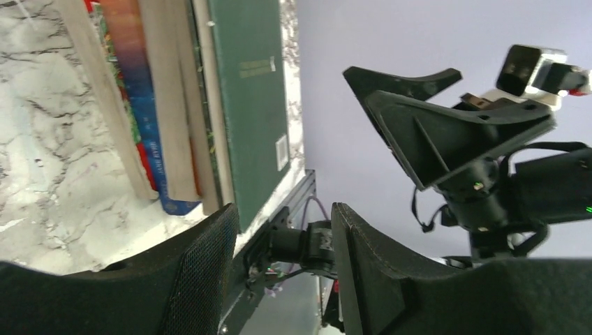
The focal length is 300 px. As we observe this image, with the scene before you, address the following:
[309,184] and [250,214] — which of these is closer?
[250,214]

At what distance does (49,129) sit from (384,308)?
23.6 cm

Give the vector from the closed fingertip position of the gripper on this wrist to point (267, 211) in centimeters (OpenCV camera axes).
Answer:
(-5.2, 5.5, 41.4)

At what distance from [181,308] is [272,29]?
26.5 cm

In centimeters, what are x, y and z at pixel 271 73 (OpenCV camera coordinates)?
(-2.5, -9.2, 28.4)

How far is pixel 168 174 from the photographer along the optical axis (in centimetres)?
24.7

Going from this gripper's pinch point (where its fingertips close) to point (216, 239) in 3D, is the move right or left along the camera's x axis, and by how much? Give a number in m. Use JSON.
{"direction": "left", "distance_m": 0.021}

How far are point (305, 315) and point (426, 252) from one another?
37.3cm

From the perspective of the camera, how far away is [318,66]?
72.9 centimetres

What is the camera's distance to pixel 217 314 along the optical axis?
103mm

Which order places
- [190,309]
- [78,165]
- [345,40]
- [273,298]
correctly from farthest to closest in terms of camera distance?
[345,40] > [273,298] > [78,165] > [190,309]

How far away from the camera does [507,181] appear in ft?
0.941

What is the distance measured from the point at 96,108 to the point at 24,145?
56 mm

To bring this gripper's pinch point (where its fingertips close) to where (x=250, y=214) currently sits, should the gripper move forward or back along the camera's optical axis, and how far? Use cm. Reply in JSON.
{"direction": "forward", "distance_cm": 9.3}

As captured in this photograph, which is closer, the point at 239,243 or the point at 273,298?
the point at 239,243

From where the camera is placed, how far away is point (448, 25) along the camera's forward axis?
63.5 cm

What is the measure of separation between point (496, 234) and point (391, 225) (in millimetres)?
510

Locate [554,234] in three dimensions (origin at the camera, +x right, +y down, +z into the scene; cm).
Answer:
(58.8, 14.4, 68.8)

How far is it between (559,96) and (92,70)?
1.217 feet

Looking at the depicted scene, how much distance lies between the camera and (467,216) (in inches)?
12.05

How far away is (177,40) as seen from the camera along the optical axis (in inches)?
8.35

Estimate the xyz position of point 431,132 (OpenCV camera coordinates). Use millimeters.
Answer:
(97, -29, 221)

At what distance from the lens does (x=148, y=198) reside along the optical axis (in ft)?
0.881

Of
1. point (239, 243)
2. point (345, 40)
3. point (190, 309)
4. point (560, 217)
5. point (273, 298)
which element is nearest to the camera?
point (190, 309)

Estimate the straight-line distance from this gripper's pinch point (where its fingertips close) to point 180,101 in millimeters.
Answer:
134

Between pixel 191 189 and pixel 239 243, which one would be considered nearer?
pixel 191 189

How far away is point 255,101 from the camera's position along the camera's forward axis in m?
0.247
